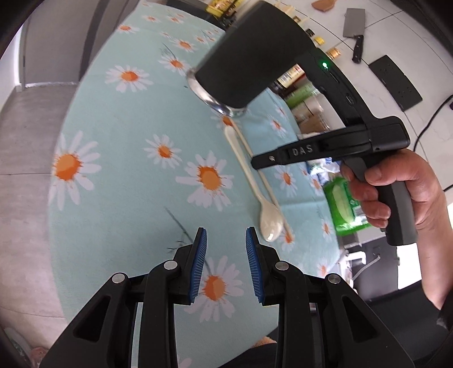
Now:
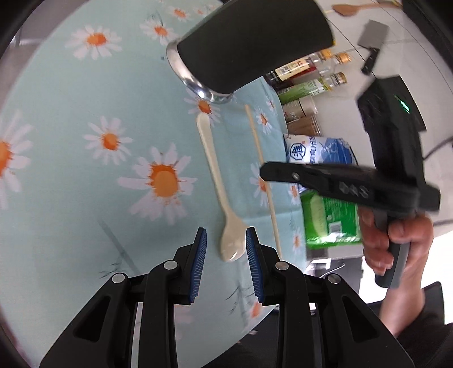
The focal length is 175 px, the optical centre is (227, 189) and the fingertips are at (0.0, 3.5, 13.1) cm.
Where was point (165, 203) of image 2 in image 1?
[213, 194]
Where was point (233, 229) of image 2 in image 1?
[267, 213]
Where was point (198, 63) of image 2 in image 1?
[214, 86]
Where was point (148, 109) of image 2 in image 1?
[187, 127]
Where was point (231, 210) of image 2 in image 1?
[264, 199]
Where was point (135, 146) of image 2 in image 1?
[184, 154]
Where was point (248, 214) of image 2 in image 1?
[278, 203]
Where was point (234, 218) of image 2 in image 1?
[267, 205]
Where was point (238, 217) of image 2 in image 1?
[270, 205]
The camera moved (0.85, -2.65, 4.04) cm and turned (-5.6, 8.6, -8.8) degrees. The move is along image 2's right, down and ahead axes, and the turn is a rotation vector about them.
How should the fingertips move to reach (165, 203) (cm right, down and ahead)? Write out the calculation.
Match in image 1: (213, 194)
Lens distortion: small
With the camera's turn undone = (213, 194) rotated by (5.6, -8.6, 8.8) degrees = (187, 173)
Parallax in y = 173 − 203 = -30 px
Pixels from centre = 173 − 189 = -16 px
Depth = (focal length × move down − pixels from centre × move ahead) ÷ parallax = (175 × (-2.65) − (-16) × 4.04) ÷ (-30) = (-463.75 − (-64.64)) ÷ (-30) = -399.11 ÷ (-30) = 13.3 cm
Right of the camera ≈ -4.9 cm
Down from the camera ≈ 1.1 cm
Offset = (right, down, depth) − fingertips = (-4.9, 1.1, 13.3) − (0.0, 3.5, 13.1) = (-4.9, -2.4, 0.2) cm
Would closing now pinch that exact spot? no
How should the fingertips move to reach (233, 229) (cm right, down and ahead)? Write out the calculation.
Match in image 1: (267, 213)
Lens distortion: small
With the camera's turn undone = (267, 213) rotated by (5.6, -8.6, 8.8) degrees = (237, 199)
Parallax in y = 199 − 229 = -30 px
Pixels from centre = 199 − 189 = 10 px
Depth = (focal length × move down − pixels from centre × move ahead) ÷ parallax = (175 × (-2.65) − 10 × 4.04) ÷ (-30) = (-463.75 − 40.4) ÷ (-30) = -504.15 ÷ (-30) = 16.8 cm
Right of the camera = (x − centre x) × depth ÷ focal length = (233 − 227) × 16.8 ÷ 175 = 0.6 cm
Down from the camera = (y − centre y) × depth ÷ focal length = (229 − 189) × 16.8 ÷ 175 = 3.8 cm
Offset = (right, down, depth) − fingertips = (0.6, 3.8, 16.8) − (0.0, 3.5, 13.1) = (0.6, 0.3, 3.7) cm
Would closing now pinch that exact spot? no
